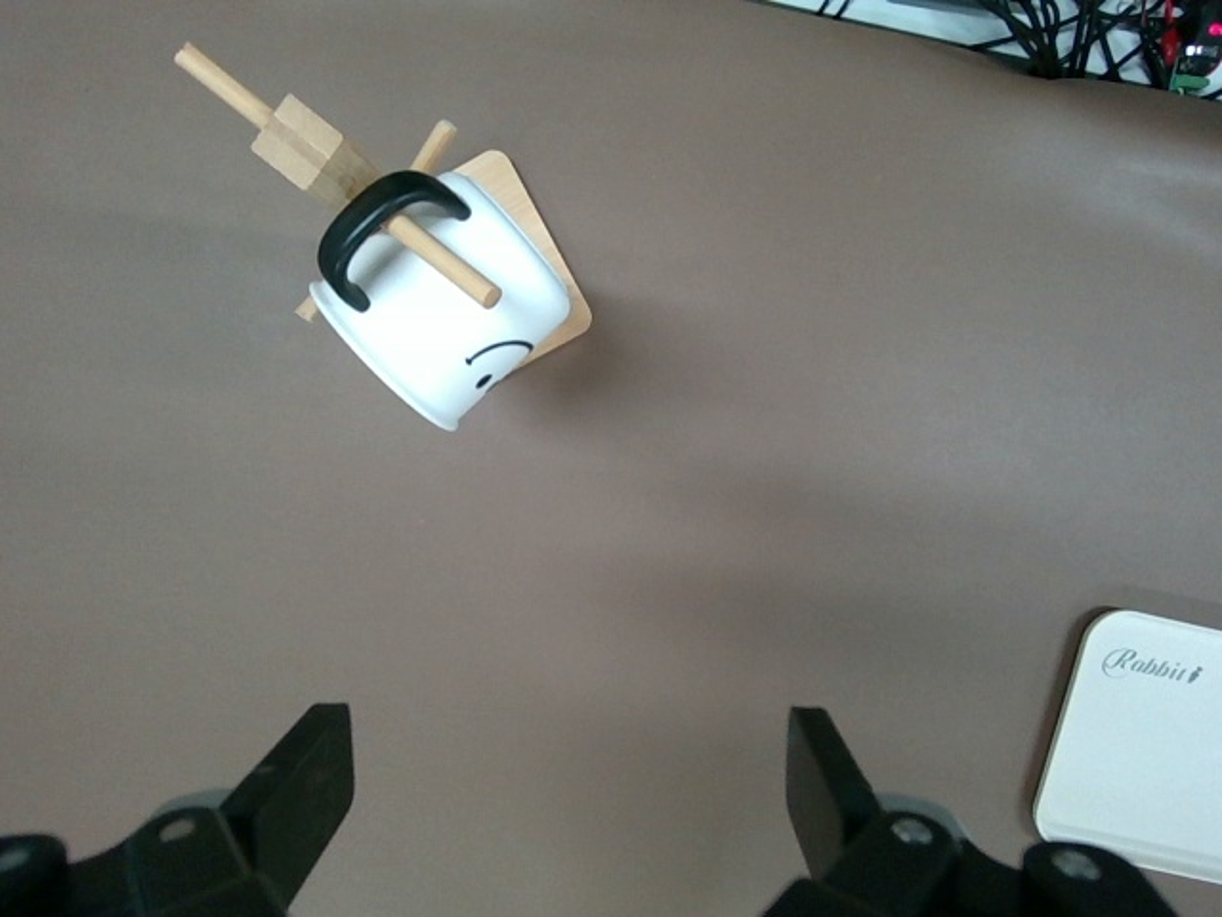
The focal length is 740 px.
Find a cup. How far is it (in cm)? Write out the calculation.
Position in the image: (430, 342)
Endpoints: (350, 202), (514, 366)
Size in pixels = √((514 - 350)² + (366 - 202)²) = 232 px
Actual size ≈ 9.6 cm
Distance = focal length × actual size / size in pixels = 740 × 9.6 / 232 = 30.6 cm
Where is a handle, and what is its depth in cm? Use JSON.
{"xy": [401, 190], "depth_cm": 28.5}
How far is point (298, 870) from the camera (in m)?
0.129
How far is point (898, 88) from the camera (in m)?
0.600
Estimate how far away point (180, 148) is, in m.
0.593
